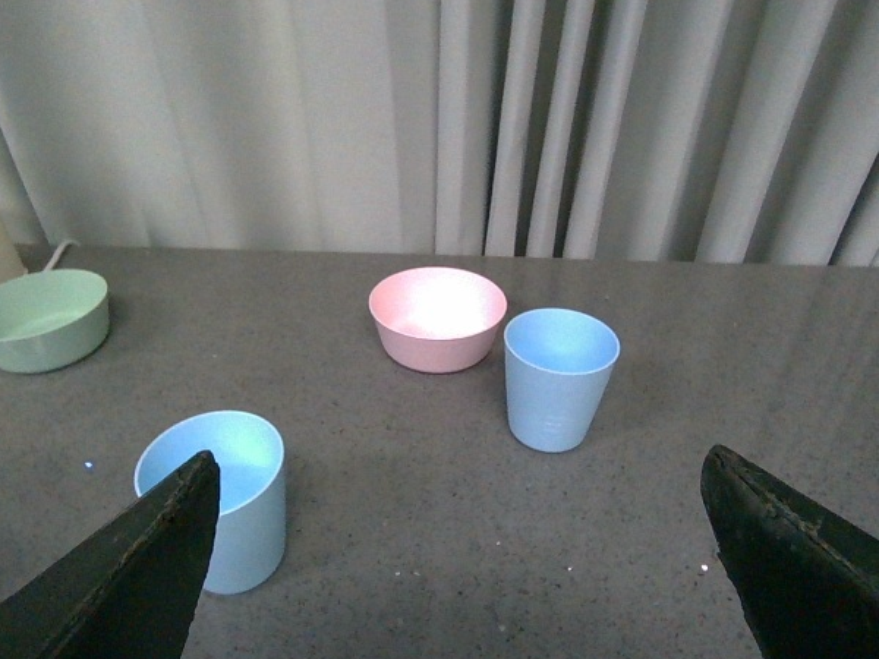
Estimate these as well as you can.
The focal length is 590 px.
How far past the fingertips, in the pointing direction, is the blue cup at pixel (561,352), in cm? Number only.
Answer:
29.5
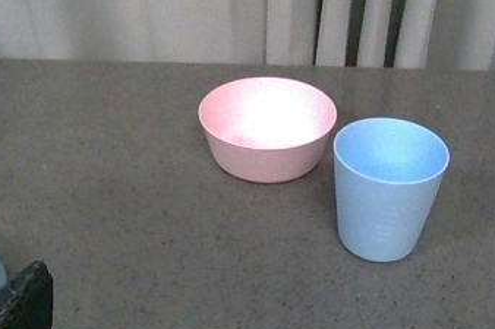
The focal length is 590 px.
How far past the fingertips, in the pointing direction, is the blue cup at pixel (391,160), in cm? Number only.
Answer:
29.5
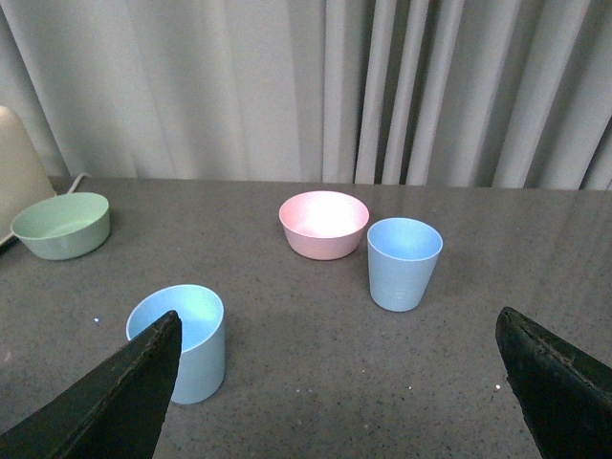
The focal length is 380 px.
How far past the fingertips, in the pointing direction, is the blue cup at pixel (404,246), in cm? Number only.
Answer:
29.5
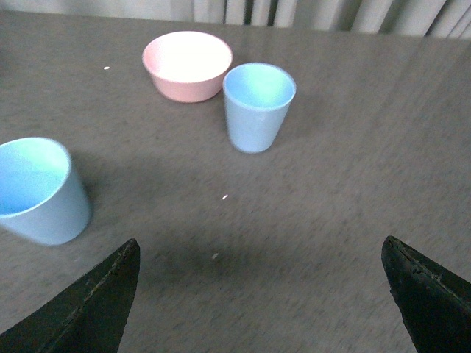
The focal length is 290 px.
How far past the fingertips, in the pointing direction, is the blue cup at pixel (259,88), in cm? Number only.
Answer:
27.8
